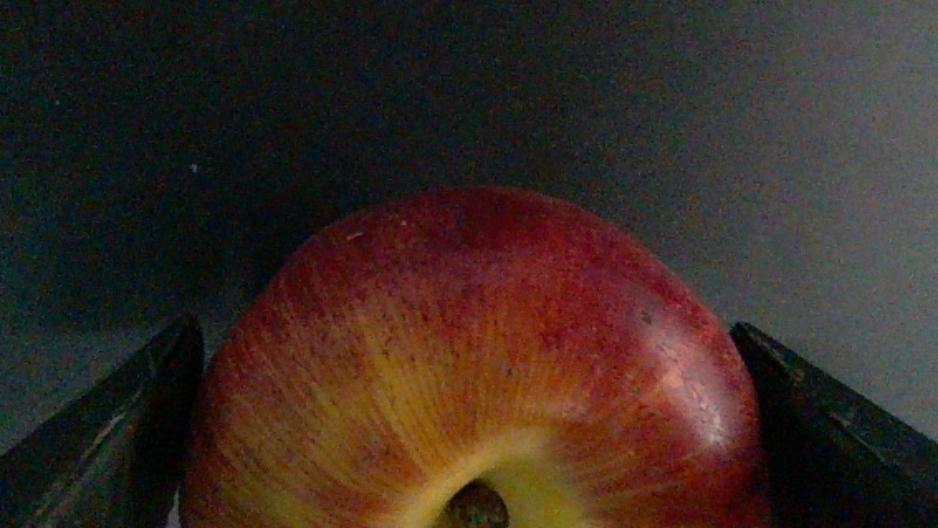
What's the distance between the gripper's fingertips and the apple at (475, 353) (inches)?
About 1.1 in.

